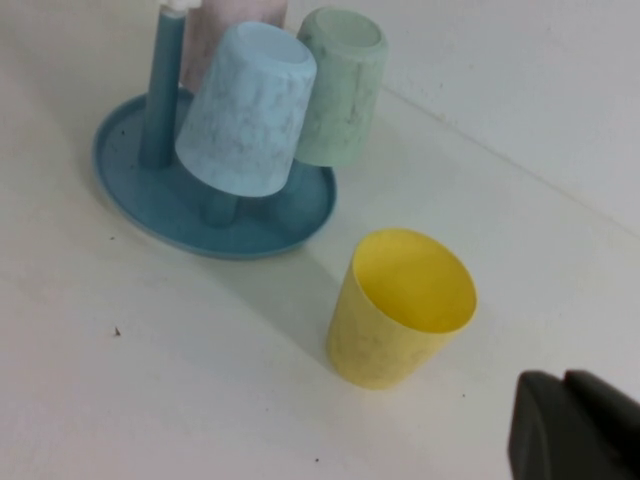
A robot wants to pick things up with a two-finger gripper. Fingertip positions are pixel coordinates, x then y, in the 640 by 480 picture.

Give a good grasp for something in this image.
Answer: [[335, 266], [459, 351]]

